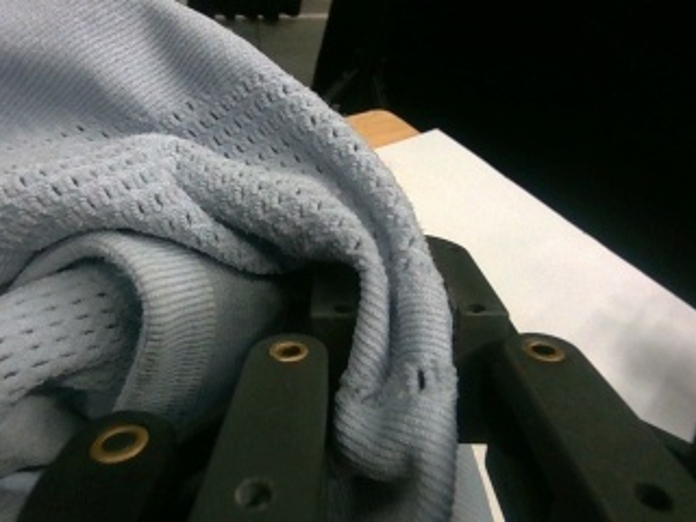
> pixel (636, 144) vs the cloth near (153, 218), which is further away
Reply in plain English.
Pixel (636, 144) is the farther one.
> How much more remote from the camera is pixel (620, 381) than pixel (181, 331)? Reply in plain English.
35.4 cm more distance.
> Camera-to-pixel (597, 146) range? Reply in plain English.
I'd say 92.1 cm.
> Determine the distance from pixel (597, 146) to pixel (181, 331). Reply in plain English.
Roughly 101.1 cm in a straight line.
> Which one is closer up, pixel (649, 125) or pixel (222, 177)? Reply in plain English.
It's pixel (222, 177).
